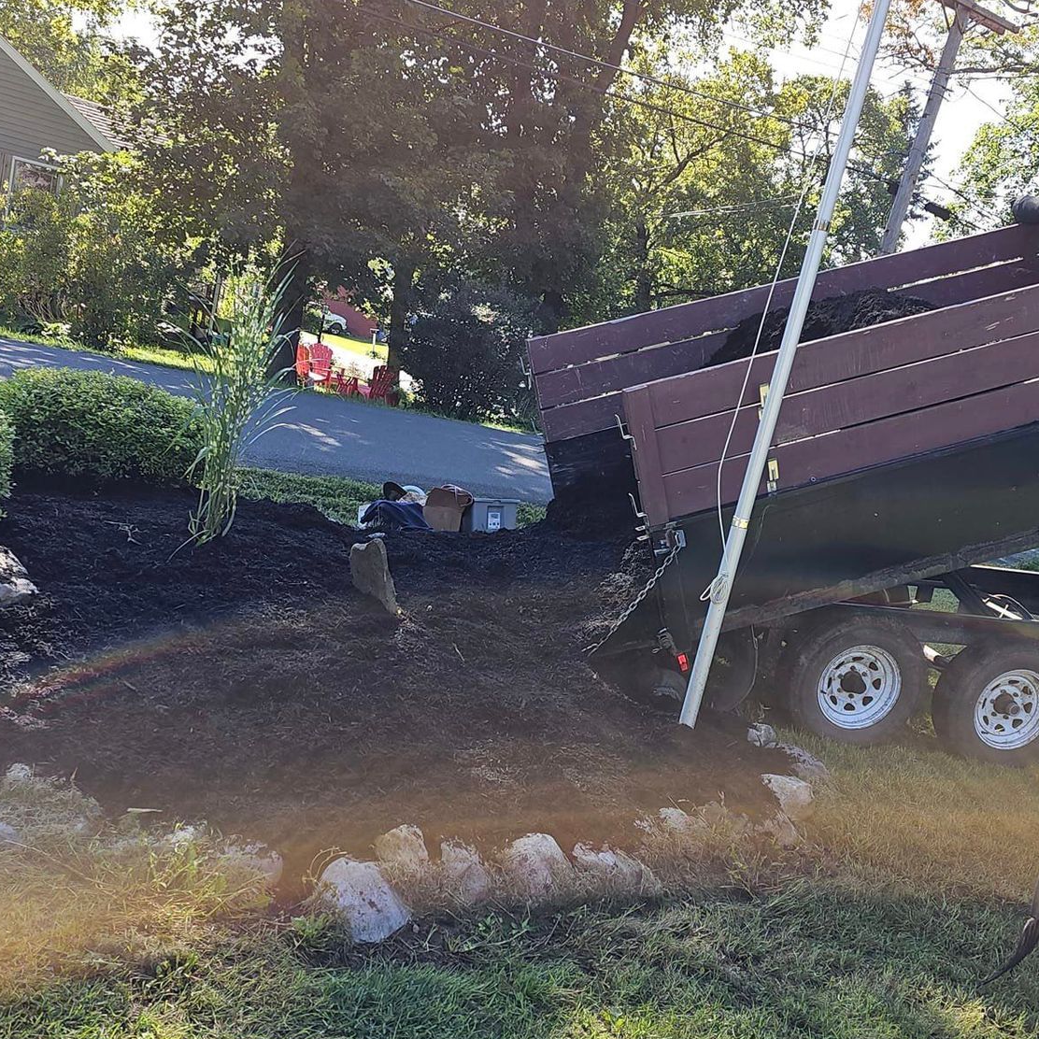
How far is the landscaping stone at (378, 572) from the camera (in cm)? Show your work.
Edges: (373, 537), (392, 615)
Real size ≈ 37.4 cm
Size in pixels = √((392 - 373)² + (615 - 537)²) = 80 px
Focal length ≈ 1110 px
Depth = focal length · real size / size in pixels = 1110 · 37.4 / 80 = 518.9 cm
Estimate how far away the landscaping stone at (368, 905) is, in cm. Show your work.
Edges: (330, 862), (386, 938)
Real size ≈ 30.3 cm
Size in pixels = √((386 - 330)² + (938 - 862)²) = 94 px
Depth = focal length · real size / size in pixels = 1110 · 30.3 / 94 = 357.8 cm
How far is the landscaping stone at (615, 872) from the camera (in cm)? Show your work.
Edges: (573, 866), (658, 880)
Real size ≈ 31.1 cm
Size in pixels = √((658 - 573)² + (880 - 866)²) = 86 px
Depth = focal length · real size / size in pixels = 1110 · 31.1 / 86 = 401.4 cm
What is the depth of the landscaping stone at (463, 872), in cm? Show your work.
Edges: (462, 843), (463, 905)
Real size ≈ 20.9 cm
Size in pixels = √((463 - 462)² + (905 - 843)²) = 62 px
Depth = focal length · real size / size in pixels = 1110 · 20.9 / 62 = 374.2 cm
